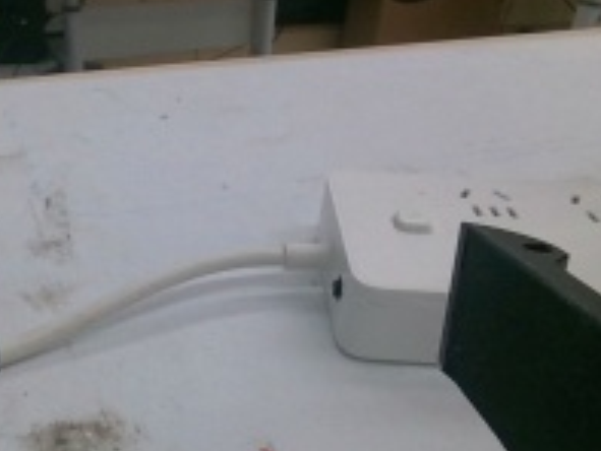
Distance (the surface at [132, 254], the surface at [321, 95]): 234 mm
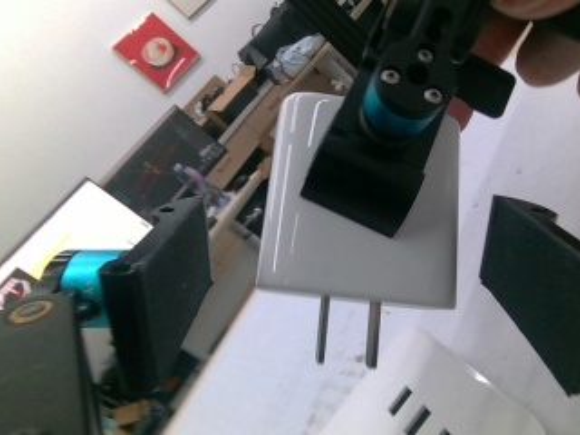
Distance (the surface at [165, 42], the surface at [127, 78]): 435 mm
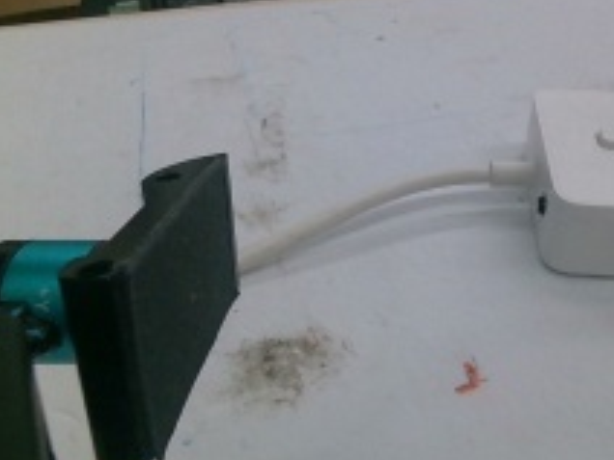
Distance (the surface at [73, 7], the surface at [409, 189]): 2302 mm
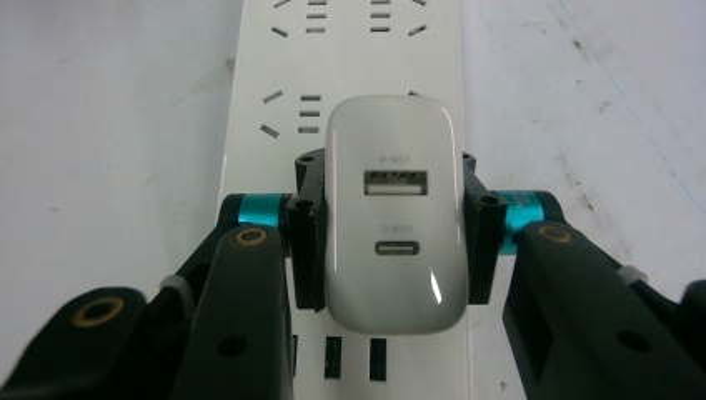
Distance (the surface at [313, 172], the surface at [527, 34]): 135 mm
